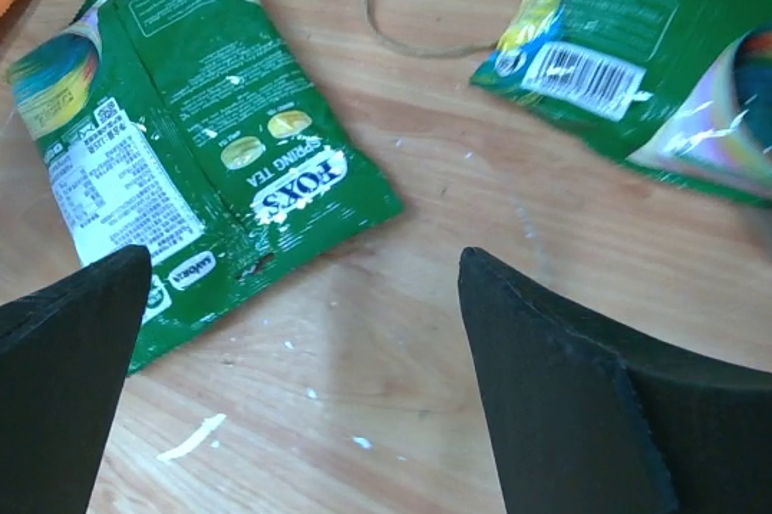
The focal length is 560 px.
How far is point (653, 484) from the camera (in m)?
0.063
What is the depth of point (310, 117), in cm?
23.2
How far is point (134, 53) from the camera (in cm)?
24.5
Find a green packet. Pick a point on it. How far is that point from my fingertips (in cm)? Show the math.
Where the fingertips would meet: at (301, 262), depth ≈ 14.9 cm
Green packet: at (191, 145), depth ≈ 23.5 cm
Ahead = object depth - fingertip depth = 23.5 - 14.9 = 8.6 cm
Right of the fingertips ≈ -5.0 cm
Down from the fingertips ≈ -3.8 cm
Straight-line distance = √(ahead² + right² + down²) = √(8.6² + (-5.0)² + (-3.8)²) = 10.6 cm
